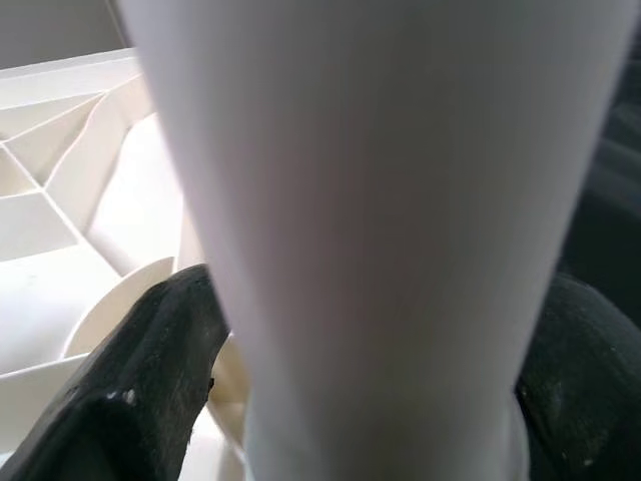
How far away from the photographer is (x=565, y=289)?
0.227ft

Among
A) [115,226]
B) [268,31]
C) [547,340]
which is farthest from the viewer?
[115,226]

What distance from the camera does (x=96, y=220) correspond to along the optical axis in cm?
20.7

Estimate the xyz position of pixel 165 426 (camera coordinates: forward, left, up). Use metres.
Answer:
(0.064, 0.025, -0.031)

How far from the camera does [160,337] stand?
64mm

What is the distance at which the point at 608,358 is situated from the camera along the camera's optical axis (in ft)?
0.195

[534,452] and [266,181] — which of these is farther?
[534,452]

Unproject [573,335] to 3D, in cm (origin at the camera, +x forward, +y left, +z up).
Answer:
(6.5, -4.1, -1.6)

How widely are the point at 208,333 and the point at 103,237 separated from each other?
0.144m

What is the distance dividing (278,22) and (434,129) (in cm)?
2.2

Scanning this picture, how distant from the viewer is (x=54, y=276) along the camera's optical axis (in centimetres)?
17.8

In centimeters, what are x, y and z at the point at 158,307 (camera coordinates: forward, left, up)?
(6.8, 2.7, -1.2)

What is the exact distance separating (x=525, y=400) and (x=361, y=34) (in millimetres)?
68

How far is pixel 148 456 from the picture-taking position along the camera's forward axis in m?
0.061

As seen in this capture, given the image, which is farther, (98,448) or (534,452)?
(534,452)

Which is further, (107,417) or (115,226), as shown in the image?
(115,226)

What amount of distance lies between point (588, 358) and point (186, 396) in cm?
6.6

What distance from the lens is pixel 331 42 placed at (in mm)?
44

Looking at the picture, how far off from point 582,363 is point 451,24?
0.179 feet

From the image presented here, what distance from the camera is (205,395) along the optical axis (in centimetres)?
7.7

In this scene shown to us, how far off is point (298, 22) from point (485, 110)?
26mm

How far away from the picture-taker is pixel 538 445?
0.248 feet

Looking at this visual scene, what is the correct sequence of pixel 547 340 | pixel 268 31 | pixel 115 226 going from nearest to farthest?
1. pixel 268 31
2. pixel 547 340
3. pixel 115 226
